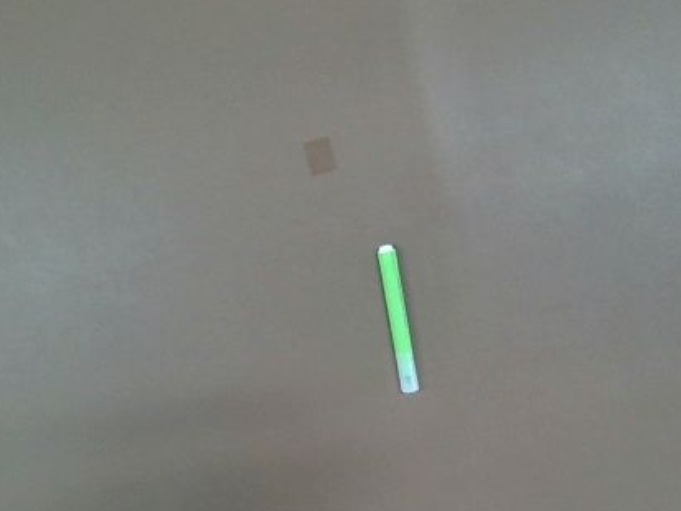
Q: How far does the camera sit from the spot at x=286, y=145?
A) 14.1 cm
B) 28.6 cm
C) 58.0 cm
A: C
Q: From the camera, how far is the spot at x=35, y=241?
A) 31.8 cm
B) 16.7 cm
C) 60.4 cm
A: C
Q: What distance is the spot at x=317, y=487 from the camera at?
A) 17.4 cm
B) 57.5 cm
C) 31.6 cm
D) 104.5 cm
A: B
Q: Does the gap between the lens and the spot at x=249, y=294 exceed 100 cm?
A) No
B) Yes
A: A
